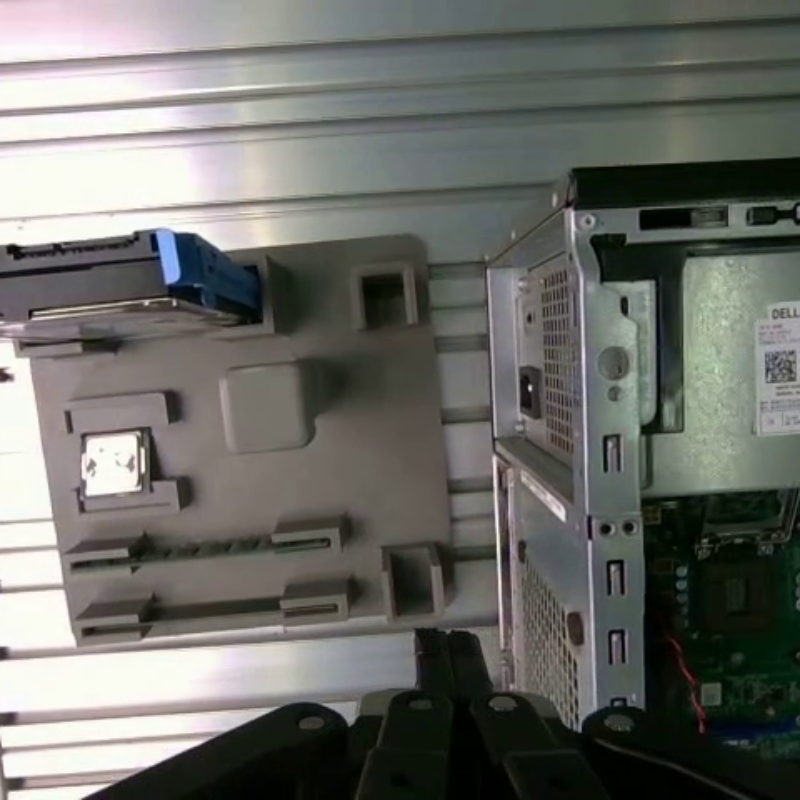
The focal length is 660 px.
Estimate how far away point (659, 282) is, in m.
0.193
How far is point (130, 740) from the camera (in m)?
0.382
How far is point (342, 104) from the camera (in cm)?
34.9
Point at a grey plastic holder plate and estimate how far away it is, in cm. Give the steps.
Location: (370, 470)
Opposite edges: (47, 461), (438, 419)
Size in the image = sqrt((438 - 47)^2 + (461 - 419)^2) = 393 px
Physical size ≈ 21.5 cm
Distance from the camera = focal length * physical size / size in the image = 660 * 21.5 / 393 = 36.1 cm
